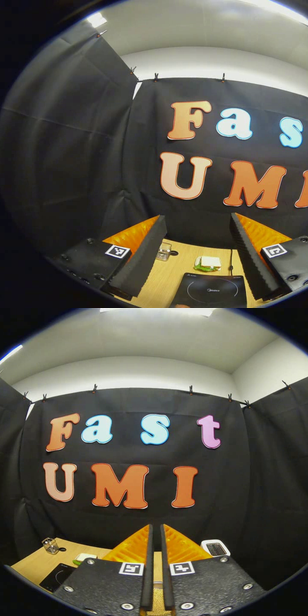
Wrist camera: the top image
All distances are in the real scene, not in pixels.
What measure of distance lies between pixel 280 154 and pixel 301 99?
0.572m

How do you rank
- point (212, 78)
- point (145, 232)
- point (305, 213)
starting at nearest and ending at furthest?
point (145, 232) < point (305, 213) < point (212, 78)

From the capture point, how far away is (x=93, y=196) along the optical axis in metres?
0.720

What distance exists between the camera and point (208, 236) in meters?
0.693

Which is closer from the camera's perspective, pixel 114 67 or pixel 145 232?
pixel 145 232

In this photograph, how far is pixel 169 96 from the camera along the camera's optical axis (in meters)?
0.923

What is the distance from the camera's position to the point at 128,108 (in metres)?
1.006

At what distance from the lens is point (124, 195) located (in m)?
0.966

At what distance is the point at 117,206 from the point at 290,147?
48.65 inches

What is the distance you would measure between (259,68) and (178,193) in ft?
4.430

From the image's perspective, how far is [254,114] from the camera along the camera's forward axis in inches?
25.26

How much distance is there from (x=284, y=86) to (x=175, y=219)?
1.436 meters

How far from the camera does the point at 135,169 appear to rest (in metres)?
0.966

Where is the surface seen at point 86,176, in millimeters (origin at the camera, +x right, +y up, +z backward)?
(-382, -132, -685)

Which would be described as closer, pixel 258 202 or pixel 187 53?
pixel 258 202

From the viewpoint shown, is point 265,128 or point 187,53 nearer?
point 265,128

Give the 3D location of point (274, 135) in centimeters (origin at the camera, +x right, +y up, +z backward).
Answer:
(69.1, 13.0, -56.5)

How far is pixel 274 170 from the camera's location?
0.538 m

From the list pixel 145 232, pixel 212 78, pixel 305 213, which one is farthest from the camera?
pixel 212 78

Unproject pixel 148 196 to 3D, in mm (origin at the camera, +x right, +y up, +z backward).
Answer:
(-54, -332, -918)

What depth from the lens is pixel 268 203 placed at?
528mm

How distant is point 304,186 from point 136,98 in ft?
4.614

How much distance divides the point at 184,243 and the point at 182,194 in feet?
1.428
